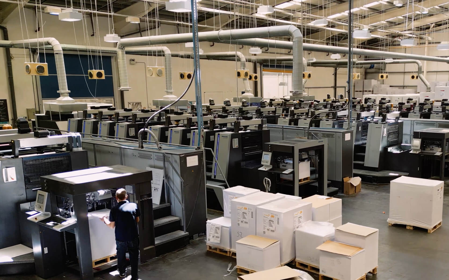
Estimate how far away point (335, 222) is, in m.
5.27
